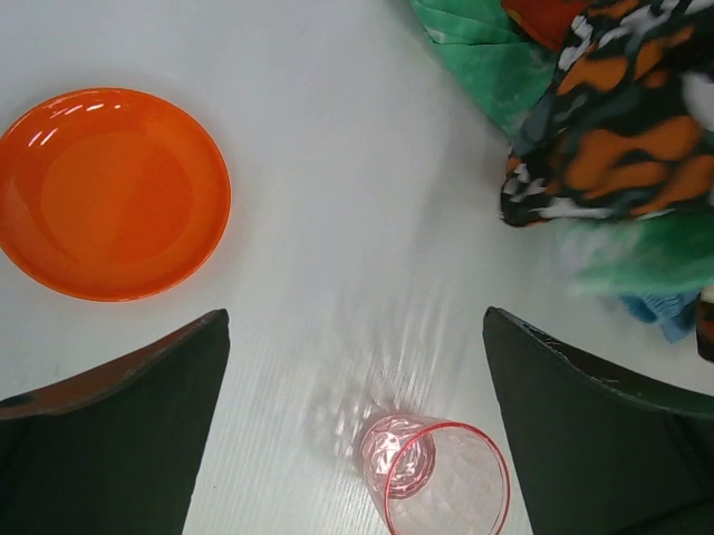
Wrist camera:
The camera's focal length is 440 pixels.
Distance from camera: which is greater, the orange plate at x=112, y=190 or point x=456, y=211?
point x=456, y=211
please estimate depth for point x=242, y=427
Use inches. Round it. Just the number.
12
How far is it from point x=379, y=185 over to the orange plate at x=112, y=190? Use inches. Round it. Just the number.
8
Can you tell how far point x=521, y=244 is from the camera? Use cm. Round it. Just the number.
40
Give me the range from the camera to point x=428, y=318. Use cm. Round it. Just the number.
37
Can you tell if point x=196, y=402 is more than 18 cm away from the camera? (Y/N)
N
